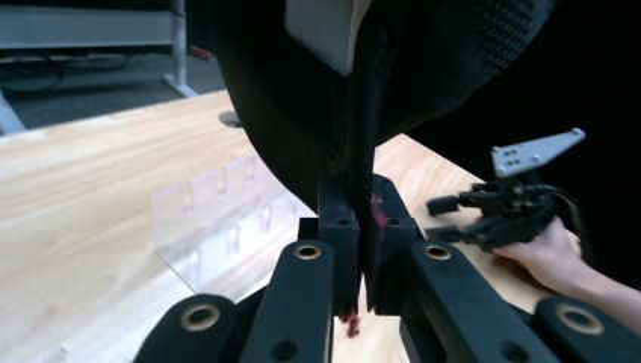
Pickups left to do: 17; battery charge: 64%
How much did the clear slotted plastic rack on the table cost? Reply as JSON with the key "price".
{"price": "can't tell from the photo"}
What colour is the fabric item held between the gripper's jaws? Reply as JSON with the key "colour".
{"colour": "black"}
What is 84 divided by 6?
It's 14
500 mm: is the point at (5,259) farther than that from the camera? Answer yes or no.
No.
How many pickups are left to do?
There are 17 pickups left to do.
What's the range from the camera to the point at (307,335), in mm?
50
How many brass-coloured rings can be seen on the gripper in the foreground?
Four rings
